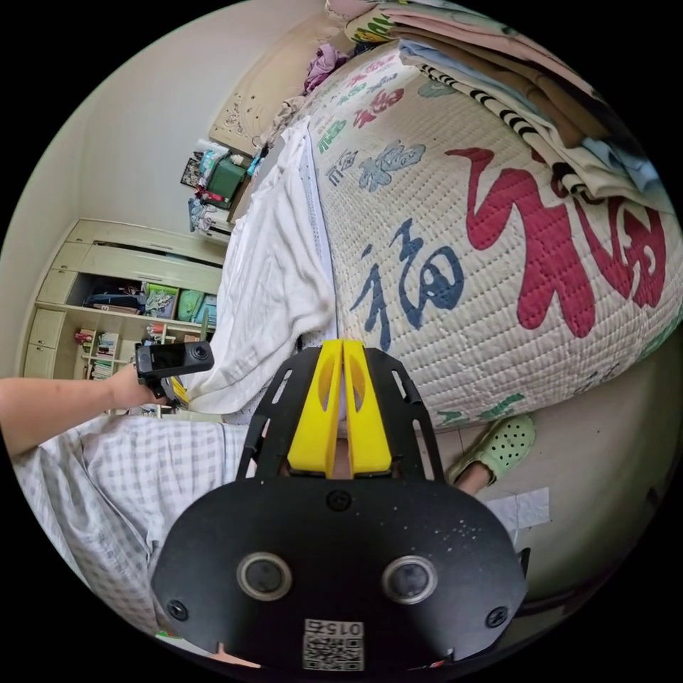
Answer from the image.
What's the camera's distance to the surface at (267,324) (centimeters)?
30.6 cm.
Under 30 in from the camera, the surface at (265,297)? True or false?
True.
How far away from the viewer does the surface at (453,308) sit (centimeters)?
13.5 cm.
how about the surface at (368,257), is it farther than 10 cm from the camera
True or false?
True.
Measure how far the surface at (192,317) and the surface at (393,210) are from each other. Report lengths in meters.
2.970 m.
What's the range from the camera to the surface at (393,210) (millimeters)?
182 mm.
